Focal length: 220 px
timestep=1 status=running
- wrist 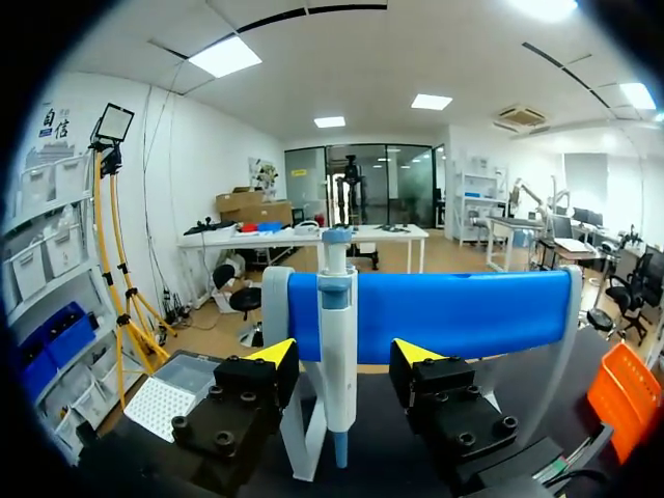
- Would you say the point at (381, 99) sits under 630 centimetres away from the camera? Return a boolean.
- true
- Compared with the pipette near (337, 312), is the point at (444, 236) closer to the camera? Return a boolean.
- false
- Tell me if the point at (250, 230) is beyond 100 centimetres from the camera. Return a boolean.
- true
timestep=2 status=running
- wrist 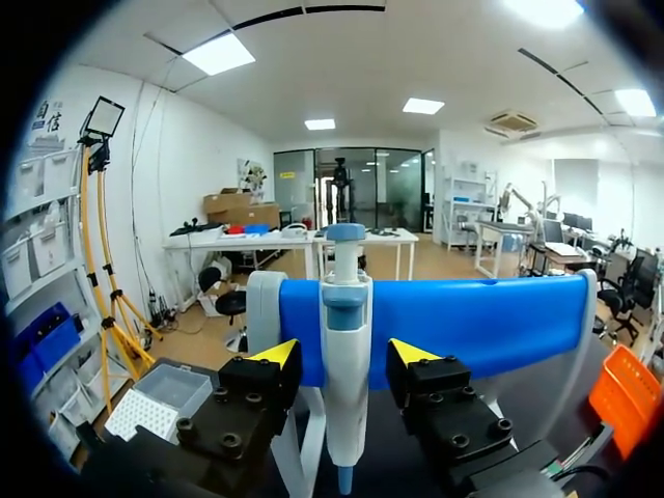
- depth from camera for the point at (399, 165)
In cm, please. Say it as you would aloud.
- five hundred twenty-five centimetres
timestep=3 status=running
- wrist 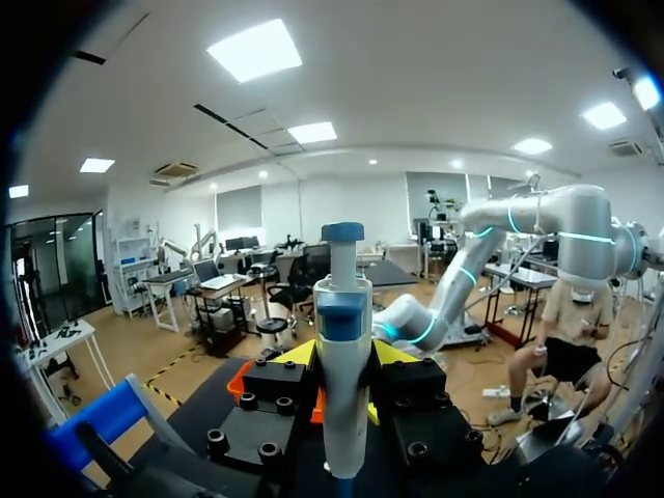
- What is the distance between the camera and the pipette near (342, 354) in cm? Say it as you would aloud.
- nine centimetres
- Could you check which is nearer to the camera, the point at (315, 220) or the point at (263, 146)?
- the point at (263, 146)
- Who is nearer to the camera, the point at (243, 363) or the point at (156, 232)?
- the point at (243, 363)
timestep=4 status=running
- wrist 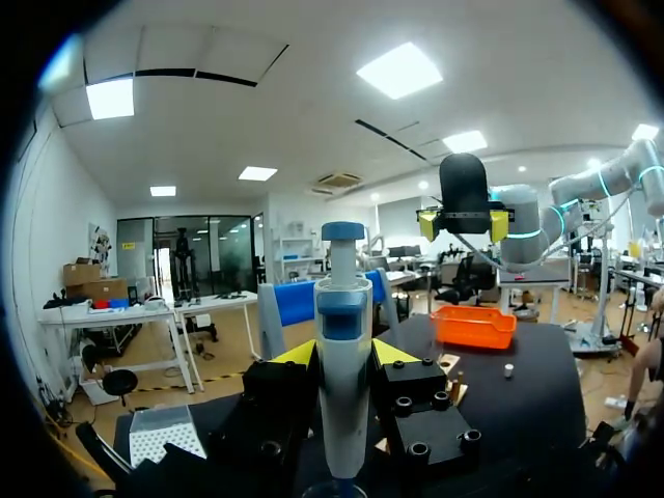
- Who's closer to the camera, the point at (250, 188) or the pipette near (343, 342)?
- the pipette near (343, 342)
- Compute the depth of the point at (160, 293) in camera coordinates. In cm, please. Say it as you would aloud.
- four hundred one centimetres
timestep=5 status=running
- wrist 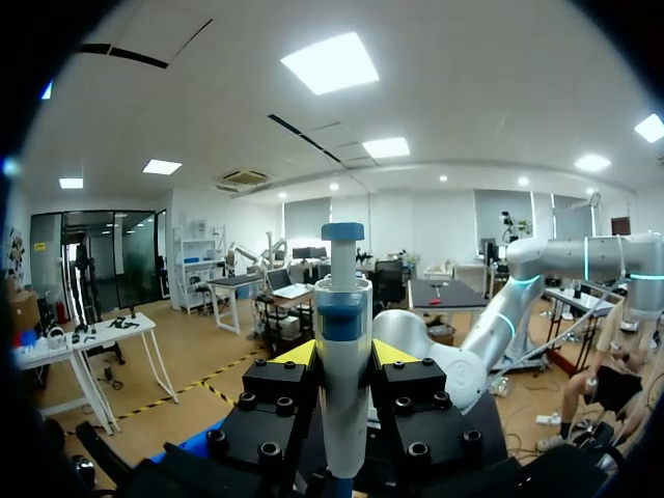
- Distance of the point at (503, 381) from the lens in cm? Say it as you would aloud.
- one hundred thirty-four centimetres
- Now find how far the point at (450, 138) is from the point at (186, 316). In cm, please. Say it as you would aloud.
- five hundred twenty-three centimetres
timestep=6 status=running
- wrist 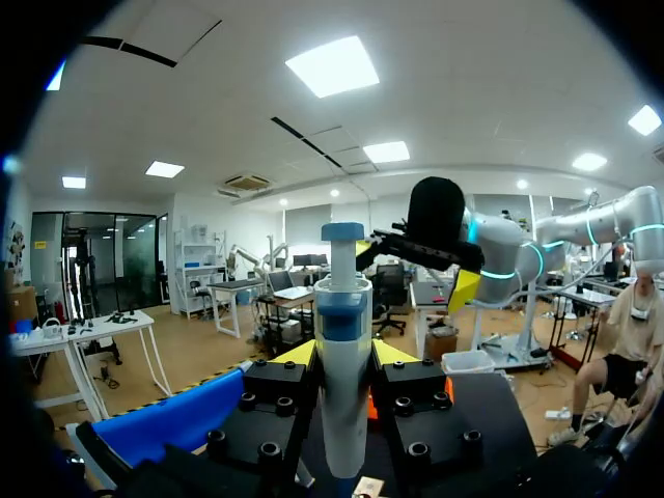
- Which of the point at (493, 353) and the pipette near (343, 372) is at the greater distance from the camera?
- the point at (493, 353)
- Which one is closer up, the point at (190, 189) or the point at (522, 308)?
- the point at (522, 308)
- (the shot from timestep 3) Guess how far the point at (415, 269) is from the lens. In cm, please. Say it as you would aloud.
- five hundred centimetres
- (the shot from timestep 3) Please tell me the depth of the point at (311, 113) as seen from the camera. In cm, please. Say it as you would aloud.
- two hundred eighteen centimetres
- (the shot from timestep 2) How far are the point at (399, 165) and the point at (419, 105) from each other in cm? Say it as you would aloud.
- two hundred fifty-four centimetres
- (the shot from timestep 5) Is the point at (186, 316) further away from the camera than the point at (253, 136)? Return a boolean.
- true
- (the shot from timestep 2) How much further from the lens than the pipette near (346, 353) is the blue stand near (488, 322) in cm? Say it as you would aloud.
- two centimetres
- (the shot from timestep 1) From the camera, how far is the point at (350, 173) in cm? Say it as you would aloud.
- two hundred eighty-three centimetres
